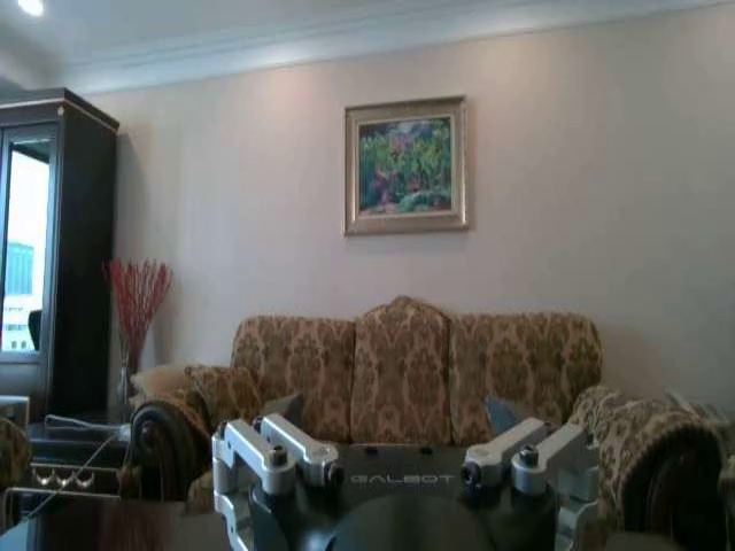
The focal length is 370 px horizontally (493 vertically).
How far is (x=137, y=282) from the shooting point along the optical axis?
2528 millimetres

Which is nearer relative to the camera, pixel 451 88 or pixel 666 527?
pixel 666 527

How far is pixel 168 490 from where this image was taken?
1.537 m

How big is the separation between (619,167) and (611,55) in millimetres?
516

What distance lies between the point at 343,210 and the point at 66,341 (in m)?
1.889

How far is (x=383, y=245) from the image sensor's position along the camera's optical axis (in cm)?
237.8

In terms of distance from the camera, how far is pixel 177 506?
43.55 inches

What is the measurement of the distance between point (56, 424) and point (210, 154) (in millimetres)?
1516

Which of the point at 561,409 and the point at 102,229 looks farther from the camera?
the point at 102,229

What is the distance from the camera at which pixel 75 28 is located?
259.6 cm

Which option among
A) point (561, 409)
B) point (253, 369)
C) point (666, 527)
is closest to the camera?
point (666, 527)

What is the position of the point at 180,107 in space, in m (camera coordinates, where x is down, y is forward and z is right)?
(-0.959, 2.715, -1.400)

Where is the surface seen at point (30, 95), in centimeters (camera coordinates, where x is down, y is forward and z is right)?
(-90.8, 241.2, -222.5)

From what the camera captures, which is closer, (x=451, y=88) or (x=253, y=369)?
(x=253, y=369)

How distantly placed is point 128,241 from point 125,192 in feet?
0.931

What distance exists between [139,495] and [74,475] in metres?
0.387

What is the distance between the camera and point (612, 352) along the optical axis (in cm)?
208.6

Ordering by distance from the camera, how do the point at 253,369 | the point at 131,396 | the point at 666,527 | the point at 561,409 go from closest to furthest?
the point at 666,527, the point at 561,409, the point at 253,369, the point at 131,396

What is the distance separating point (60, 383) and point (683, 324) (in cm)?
370.0

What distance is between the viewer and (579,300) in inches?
84.44

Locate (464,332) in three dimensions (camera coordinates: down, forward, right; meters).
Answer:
(0.200, 1.979, 0.491)

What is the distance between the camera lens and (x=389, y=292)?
234.6 cm

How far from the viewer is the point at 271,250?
8.204 feet
